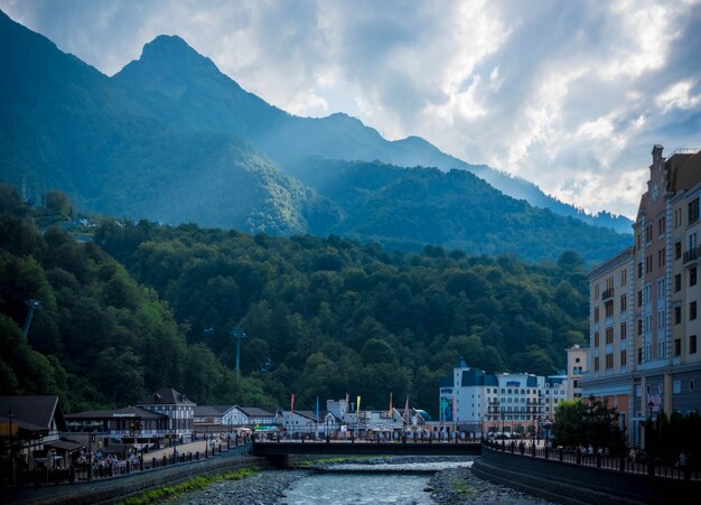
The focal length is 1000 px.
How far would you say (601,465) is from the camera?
168 feet

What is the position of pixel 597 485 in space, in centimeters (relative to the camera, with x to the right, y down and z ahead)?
(1183, 1116, 4791)

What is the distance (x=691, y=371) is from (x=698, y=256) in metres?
6.20

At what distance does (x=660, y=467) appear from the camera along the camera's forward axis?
46.6 metres

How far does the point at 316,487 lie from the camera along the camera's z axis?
253 ft

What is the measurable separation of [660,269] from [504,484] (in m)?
18.4

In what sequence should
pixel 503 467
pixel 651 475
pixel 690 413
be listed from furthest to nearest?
pixel 503 467, pixel 690 413, pixel 651 475

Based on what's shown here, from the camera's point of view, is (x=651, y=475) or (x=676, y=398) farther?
(x=676, y=398)

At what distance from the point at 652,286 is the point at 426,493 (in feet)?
70.9

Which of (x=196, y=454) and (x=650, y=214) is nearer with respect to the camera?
(x=650, y=214)

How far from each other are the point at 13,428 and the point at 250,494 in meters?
17.9

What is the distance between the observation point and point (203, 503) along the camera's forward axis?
58938 millimetres

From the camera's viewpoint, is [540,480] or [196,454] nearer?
[540,480]

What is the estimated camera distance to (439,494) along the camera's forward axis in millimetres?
68438

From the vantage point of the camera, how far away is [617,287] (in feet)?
241

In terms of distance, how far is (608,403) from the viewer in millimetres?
73000

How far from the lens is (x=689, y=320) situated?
183ft

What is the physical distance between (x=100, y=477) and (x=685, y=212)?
117 feet

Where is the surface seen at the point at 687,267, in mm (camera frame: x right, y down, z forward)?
(18955, 820, 56312)

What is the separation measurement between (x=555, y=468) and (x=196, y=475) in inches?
1110

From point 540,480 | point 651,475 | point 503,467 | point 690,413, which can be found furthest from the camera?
point 503,467

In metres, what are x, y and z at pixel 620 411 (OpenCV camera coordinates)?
(18.77, 11.03, 69.38)

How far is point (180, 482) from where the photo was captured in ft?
221
